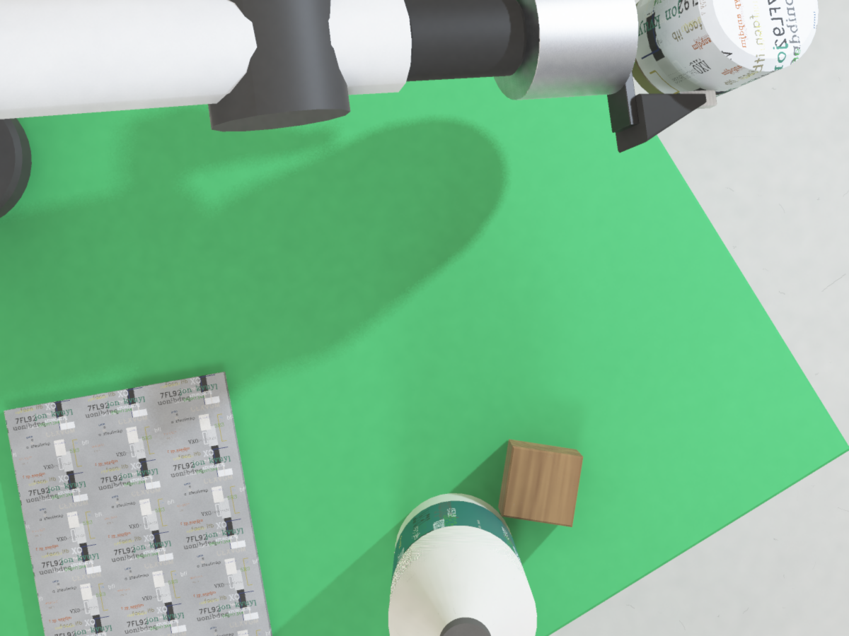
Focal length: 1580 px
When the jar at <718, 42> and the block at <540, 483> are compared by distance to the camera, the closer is the jar.
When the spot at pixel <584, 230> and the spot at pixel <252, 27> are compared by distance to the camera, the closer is the spot at pixel <252, 27>.
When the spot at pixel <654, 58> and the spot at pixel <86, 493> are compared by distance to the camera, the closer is the spot at pixel <654, 58>.
